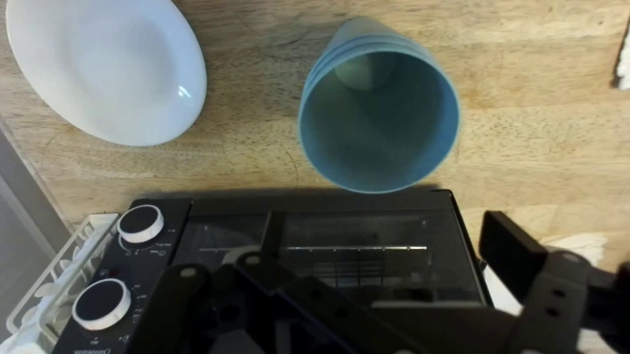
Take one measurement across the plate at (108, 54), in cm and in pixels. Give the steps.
Physical span: about 17.3 cm
Edge pixels: (23, 73), (205, 73)
Span in the image = 205 - 23 = 182 px
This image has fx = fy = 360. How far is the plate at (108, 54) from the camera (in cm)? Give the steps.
Distance from the camera = focal length * physical span / span in the image = 360 * 17.3 / 182 = 34.2 cm
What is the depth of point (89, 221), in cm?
45.7
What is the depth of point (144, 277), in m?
0.33
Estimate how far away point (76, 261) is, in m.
0.39
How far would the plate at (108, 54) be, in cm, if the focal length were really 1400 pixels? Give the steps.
Distance from the camera = focal length * physical span / span in the image = 1400 * 17.3 / 182 = 133.1 cm
